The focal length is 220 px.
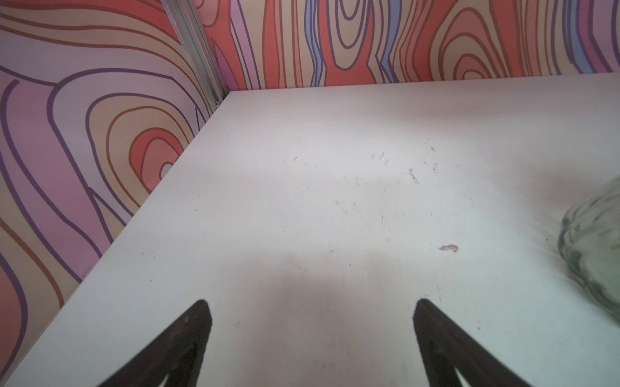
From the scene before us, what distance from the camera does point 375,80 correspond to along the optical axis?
0.41 m

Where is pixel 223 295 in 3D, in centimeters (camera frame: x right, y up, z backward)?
(-7.3, -8.1, -17.8)

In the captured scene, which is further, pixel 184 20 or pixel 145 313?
pixel 184 20

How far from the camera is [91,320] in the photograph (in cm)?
17.9

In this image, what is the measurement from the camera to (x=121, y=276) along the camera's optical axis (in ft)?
0.66

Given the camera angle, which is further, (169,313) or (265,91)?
(265,91)

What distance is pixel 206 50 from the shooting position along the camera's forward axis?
406 mm

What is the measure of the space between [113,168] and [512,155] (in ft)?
1.58

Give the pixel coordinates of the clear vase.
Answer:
(593, 247)

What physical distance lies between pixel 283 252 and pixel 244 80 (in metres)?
0.38

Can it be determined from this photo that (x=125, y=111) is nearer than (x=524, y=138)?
No

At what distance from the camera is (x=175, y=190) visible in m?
0.27

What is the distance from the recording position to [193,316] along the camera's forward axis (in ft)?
0.29

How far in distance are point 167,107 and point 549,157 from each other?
1.690ft

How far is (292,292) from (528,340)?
15.7 cm

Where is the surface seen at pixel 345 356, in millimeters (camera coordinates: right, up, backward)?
(22, -103, -143)

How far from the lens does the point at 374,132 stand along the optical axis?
290mm

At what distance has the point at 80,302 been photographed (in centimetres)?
19.0
